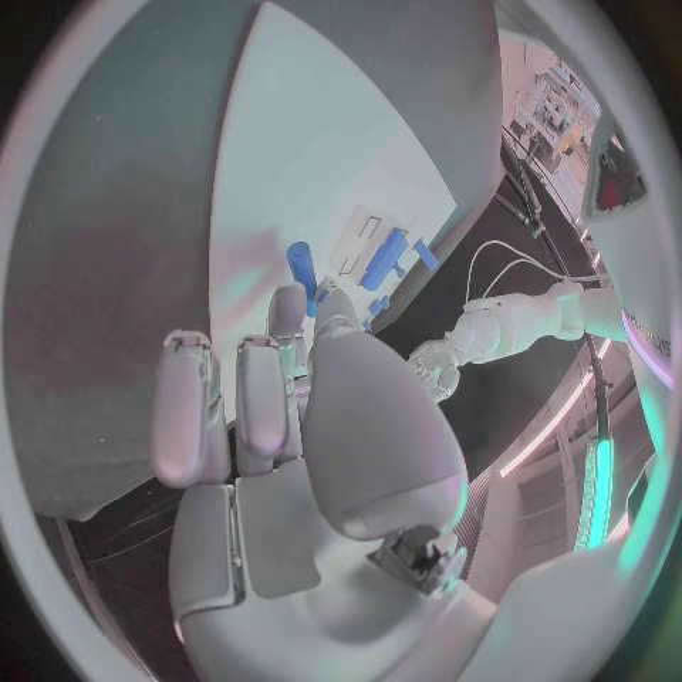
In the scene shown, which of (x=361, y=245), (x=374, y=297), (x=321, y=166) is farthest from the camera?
(x=374, y=297)

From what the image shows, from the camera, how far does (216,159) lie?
0.061 meters

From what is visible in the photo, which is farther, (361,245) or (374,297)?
(374,297)

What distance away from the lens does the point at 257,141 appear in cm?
6.4

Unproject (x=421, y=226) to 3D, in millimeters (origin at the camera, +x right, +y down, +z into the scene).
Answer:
(130, -136, 250)

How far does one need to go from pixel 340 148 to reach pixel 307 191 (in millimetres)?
29

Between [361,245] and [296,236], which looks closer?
[296,236]

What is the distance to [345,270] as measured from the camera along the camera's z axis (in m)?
0.186

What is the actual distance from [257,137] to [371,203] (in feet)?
0.367

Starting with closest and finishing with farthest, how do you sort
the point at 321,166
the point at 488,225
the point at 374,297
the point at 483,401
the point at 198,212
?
the point at 198,212 → the point at 321,166 → the point at 374,297 → the point at 488,225 → the point at 483,401

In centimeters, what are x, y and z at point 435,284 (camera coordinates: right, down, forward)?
(42.0, -18.3, 71.8)

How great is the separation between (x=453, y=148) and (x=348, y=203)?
0.165 meters

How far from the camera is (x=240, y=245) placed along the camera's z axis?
0.100 m

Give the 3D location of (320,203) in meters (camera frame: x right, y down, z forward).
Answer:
(-0.009, -0.074, 0.118)

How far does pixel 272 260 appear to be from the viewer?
128 mm

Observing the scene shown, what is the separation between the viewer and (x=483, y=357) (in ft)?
1.139

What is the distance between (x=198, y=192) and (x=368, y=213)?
13.6cm

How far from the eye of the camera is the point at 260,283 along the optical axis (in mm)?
136

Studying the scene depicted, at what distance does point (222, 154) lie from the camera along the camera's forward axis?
59 millimetres

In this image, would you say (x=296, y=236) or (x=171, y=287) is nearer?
(x=171, y=287)

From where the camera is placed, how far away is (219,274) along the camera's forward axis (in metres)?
0.104

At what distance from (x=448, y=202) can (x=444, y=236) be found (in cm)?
14.9

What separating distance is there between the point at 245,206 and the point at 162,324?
0.081 meters
